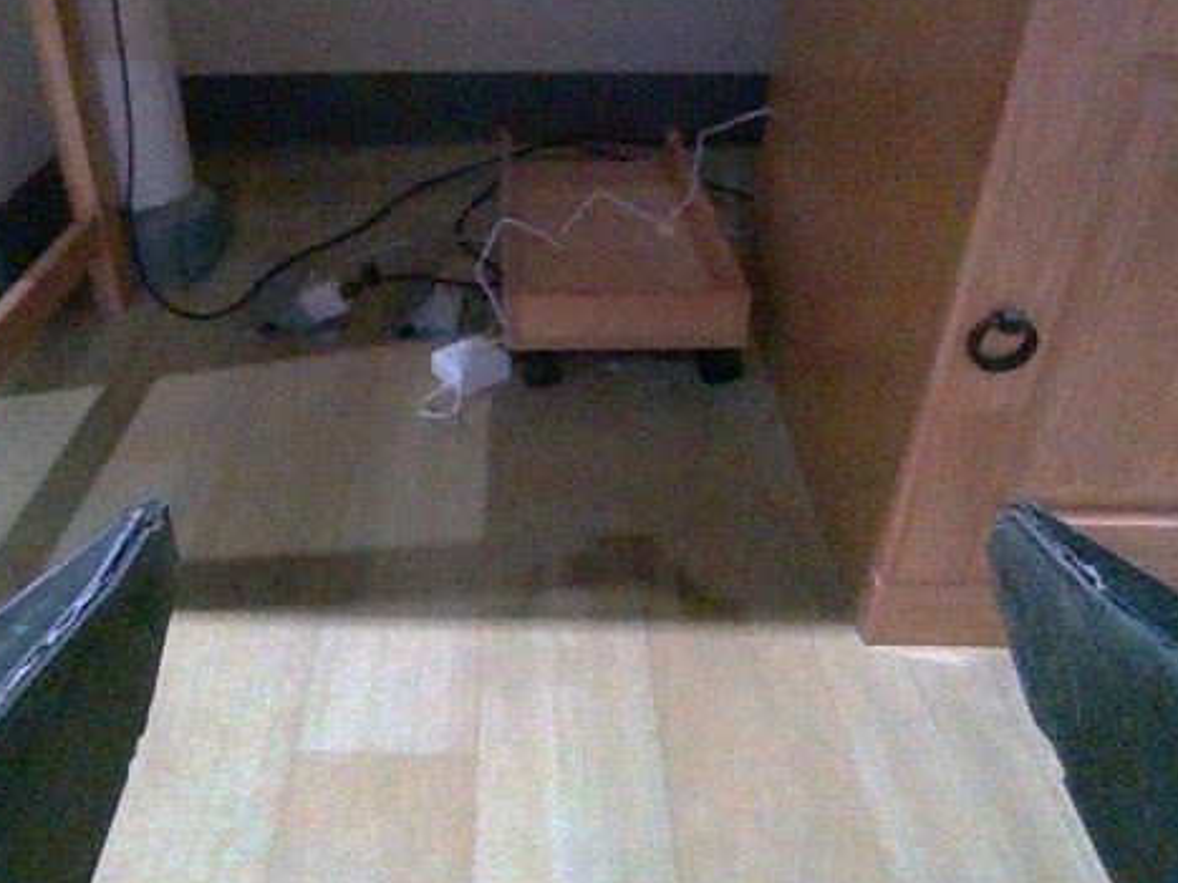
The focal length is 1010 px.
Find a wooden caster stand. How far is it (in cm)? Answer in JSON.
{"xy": [689, 288], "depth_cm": 106.0}
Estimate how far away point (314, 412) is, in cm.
101.4
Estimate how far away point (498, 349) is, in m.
1.075
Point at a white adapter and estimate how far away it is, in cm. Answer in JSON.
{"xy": [472, 364], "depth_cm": 103.4}
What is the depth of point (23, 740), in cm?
7.4
